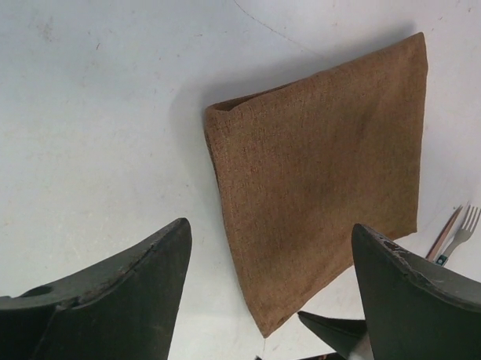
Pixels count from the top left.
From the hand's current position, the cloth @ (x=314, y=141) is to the right.
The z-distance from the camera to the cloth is 286 mm.
